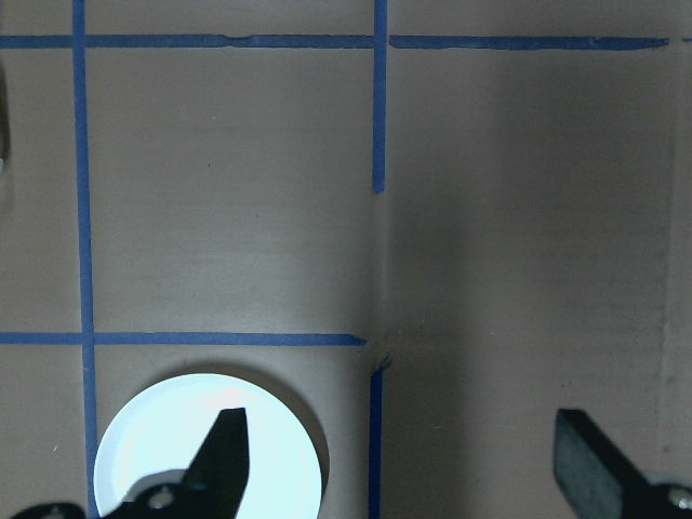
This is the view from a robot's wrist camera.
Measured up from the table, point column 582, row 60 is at 0.0 centimetres.
